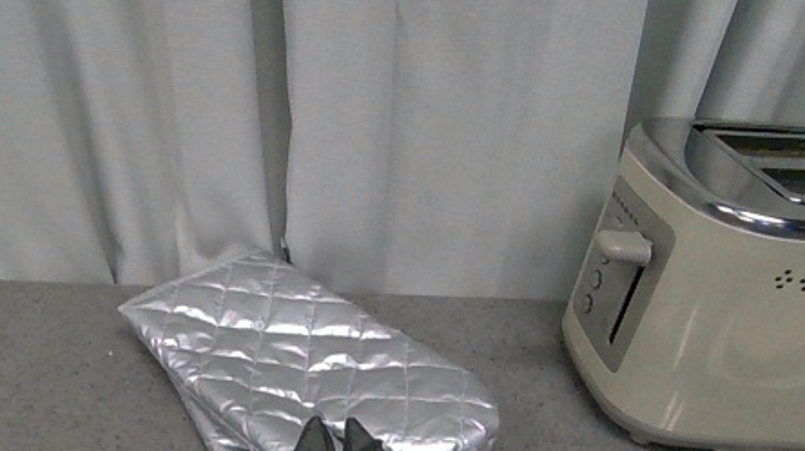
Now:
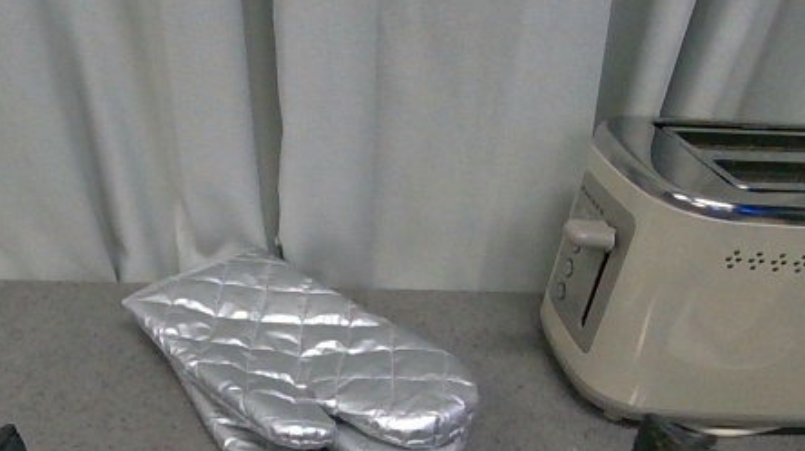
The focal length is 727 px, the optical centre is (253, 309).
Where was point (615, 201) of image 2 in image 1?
[651, 212]
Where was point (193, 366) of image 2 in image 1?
[192, 382]
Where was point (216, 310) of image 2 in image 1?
[218, 319]
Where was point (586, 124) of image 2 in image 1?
[617, 125]
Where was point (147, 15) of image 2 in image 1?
[148, 2]
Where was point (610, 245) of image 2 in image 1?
[645, 259]
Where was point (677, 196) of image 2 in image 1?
[721, 208]
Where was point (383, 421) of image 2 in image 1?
[397, 446]
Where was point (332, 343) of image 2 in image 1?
[342, 357]
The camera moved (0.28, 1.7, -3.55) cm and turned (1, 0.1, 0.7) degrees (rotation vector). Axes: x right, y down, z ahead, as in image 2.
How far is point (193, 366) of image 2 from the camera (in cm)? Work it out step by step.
In image 1: (192, 382)
Lens distortion: small
With the camera's turn undone = (192, 382) rotated by (-1, -0.1, -0.7) degrees = (192, 396)
Shift in y = 396 − 366 = 30 px
Pixels from centre = 396 − 309 = 87 px
Depth = (focal length × move down − pixels from centre × move ahead) ÷ shift = (727 × 1.7 − 87 × (-3.55)) ÷ 30 = (1235.9 − (-308.85)) ÷ 30 = 1544.75 ÷ 30 = 51.5 cm
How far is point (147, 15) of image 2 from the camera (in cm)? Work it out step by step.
In image 1: (148, 2)
Lens distortion: small
With the camera's turn undone = (148, 2) rotated by (-1, -0.1, -0.7) degrees = (144, 18)
Shift in x = 144 − 147 = -3 px, too small to triangulate
Estimated depth ≈ 56.0 cm
